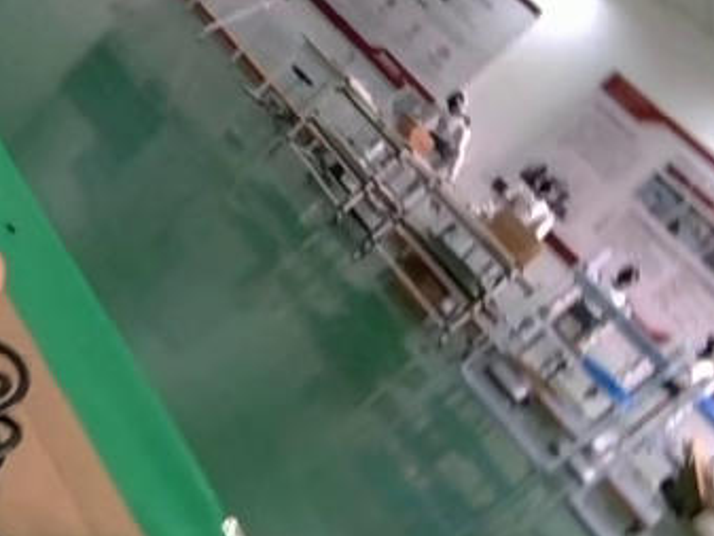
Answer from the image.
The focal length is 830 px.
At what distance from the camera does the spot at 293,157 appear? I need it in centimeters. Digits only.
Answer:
580.8
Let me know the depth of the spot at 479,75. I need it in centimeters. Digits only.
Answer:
597.3
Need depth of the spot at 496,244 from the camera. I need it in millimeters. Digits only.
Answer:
4991
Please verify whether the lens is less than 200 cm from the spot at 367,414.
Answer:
no
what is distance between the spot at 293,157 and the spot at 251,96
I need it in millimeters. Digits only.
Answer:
681
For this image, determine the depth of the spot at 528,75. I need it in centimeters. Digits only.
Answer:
592.3
